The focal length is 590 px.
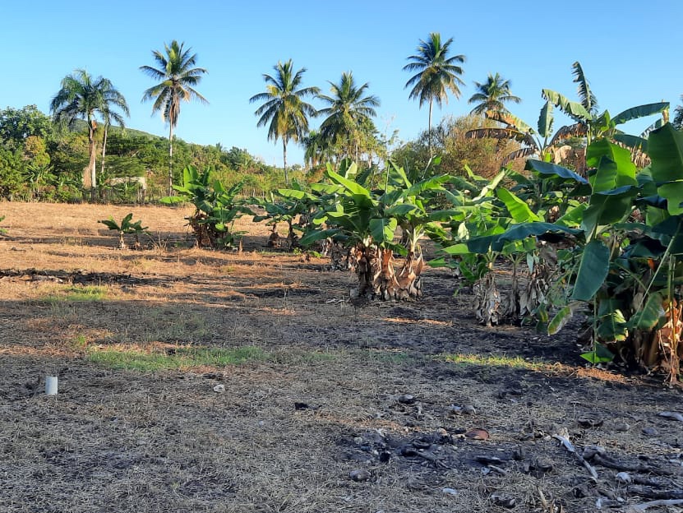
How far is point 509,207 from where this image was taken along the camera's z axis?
255 inches

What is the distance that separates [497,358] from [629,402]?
164 centimetres

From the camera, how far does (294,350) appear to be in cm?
692

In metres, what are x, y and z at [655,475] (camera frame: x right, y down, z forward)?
(2.01, 1.41, 3.81)

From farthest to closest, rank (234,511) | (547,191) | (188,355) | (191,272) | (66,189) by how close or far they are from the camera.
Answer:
(66,189), (191,272), (547,191), (188,355), (234,511)

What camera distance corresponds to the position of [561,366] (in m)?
6.59

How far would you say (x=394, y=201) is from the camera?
381 inches

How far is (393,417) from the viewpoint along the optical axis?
4.80 metres

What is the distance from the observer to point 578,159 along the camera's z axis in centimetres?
1504

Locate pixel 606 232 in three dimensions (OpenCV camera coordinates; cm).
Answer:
(268, -24, 614)

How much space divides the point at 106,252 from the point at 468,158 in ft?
69.6

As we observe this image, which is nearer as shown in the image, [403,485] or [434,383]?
[403,485]

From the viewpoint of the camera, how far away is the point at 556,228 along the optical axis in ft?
18.4

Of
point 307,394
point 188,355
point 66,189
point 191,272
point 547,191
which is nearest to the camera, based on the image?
point 307,394

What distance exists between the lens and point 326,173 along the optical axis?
10.5 meters

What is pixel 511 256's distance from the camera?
8.23 metres

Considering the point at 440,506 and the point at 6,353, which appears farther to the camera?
the point at 6,353

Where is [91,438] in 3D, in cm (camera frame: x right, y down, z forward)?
(-179, 130, 409)

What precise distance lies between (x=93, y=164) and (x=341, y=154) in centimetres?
1784

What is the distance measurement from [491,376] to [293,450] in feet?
9.31

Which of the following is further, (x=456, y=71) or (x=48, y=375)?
(x=456, y=71)

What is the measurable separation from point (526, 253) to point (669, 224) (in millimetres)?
2548

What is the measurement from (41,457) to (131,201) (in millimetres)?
37998
